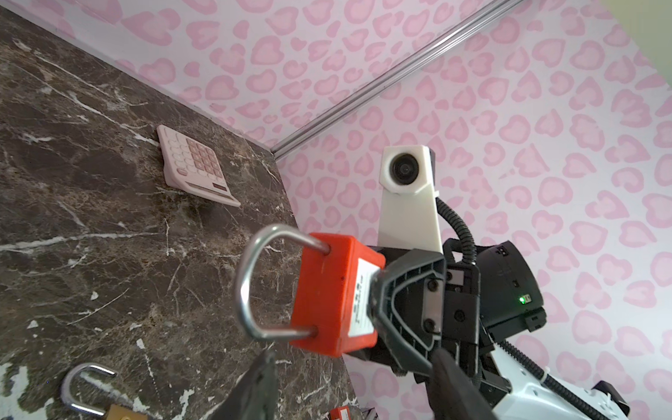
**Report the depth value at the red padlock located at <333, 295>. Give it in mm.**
In camera coordinates, the red padlock located at <333, 295> has a depth of 106 mm.

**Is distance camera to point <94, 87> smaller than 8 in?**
No

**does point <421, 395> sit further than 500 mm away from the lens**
Yes

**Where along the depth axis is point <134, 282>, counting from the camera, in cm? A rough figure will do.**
The depth of point <134, 282> is 37 cm.

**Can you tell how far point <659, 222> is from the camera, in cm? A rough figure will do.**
Point <659, 222> lies at roughly 60 cm from the camera.

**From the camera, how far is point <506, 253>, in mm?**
Point <506, 253> lies at roughly 248 mm from the camera.

